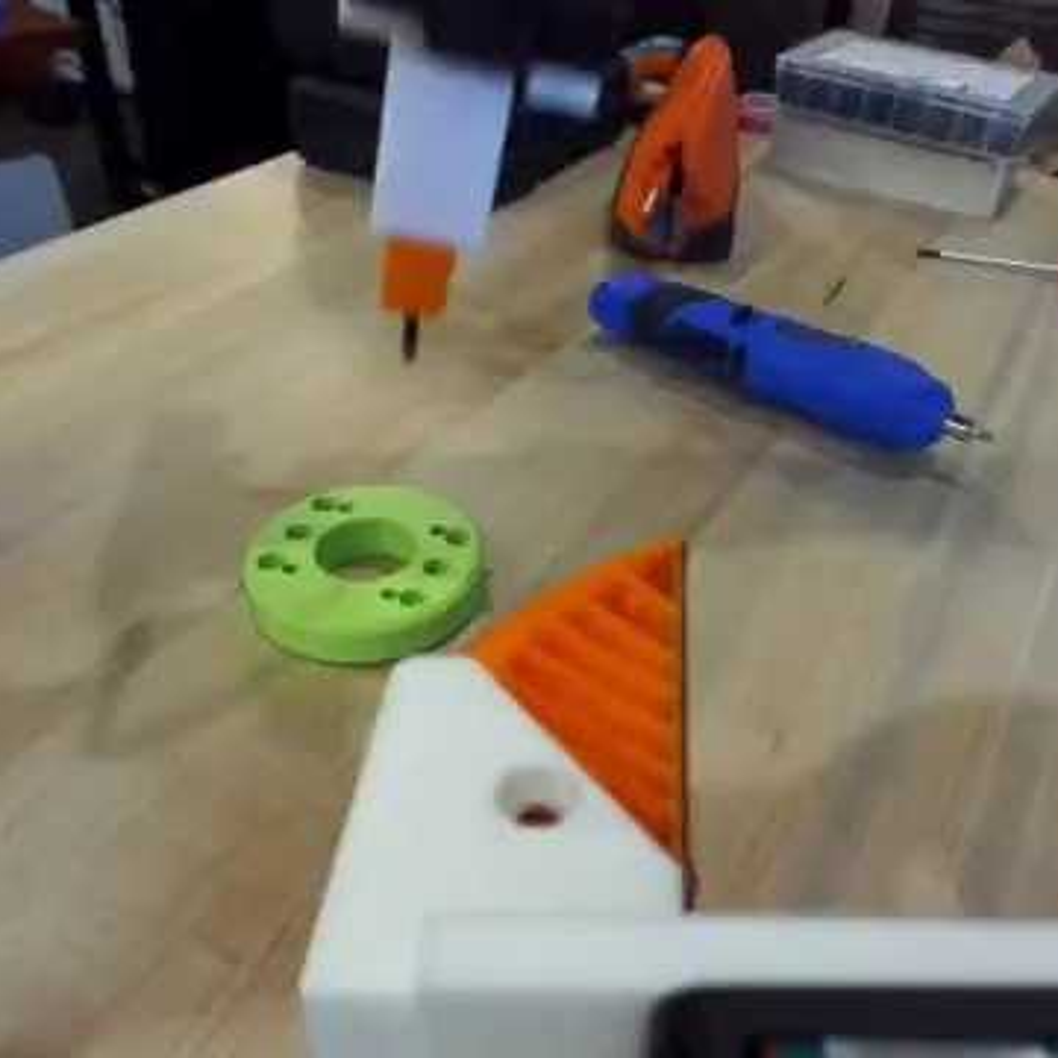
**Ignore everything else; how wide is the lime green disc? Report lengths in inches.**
3.4 in.

